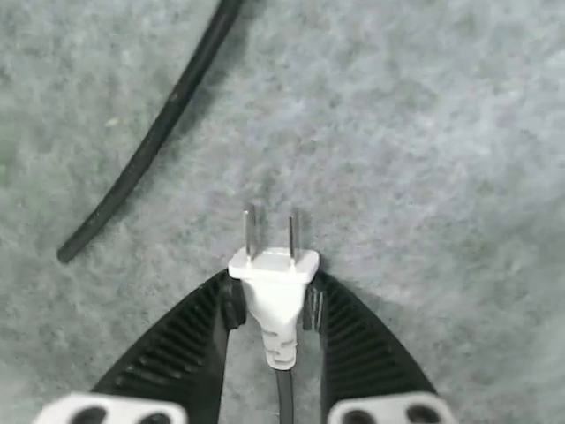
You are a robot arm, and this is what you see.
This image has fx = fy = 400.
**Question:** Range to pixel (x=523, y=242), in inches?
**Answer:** Roughly 4.2 in.

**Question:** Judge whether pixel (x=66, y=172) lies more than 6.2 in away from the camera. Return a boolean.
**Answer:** False

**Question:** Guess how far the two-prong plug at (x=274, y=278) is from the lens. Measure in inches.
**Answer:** Roughly 4.3 in.

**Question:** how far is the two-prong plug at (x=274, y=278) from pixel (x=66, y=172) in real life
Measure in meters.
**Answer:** Roughly 0.071 m.

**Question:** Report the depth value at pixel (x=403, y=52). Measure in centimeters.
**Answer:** Roughly 9.3 cm.

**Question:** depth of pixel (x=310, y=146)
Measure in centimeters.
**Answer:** Roughly 10.5 cm.

